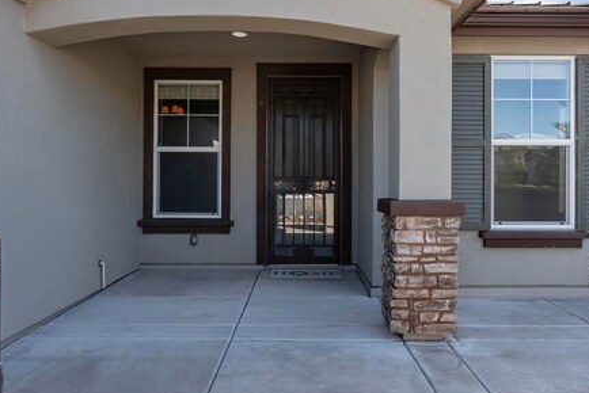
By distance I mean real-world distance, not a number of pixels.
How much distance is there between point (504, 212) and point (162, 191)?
15.5 feet

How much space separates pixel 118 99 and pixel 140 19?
2274 mm

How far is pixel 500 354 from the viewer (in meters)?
3.88

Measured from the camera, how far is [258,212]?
23.4 feet

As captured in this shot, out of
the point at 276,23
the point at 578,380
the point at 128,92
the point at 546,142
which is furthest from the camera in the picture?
the point at 128,92

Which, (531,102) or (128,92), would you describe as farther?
(128,92)

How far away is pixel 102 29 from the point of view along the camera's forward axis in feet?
14.5

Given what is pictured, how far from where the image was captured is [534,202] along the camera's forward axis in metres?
5.66

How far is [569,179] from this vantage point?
556cm

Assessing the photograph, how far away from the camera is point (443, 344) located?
410cm

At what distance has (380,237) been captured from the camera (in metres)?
5.62

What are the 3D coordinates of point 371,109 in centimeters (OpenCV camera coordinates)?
(93, -107, 581)

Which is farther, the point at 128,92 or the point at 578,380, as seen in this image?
the point at 128,92

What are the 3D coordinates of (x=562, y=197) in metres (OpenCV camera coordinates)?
(3.19, 0.01, 5.63)

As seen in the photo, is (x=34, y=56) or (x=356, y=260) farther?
(x=356, y=260)

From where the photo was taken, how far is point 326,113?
7.06m

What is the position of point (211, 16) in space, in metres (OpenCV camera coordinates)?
(-0.72, -1.57, 4.18)

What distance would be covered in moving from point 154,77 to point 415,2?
428cm

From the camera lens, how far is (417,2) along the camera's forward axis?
4.14m

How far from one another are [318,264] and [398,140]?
11.0 feet

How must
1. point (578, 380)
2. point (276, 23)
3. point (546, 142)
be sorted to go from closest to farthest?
point (578, 380) < point (276, 23) < point (546, 142)

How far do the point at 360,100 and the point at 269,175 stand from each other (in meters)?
1.70

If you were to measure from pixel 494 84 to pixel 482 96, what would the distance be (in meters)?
0.25
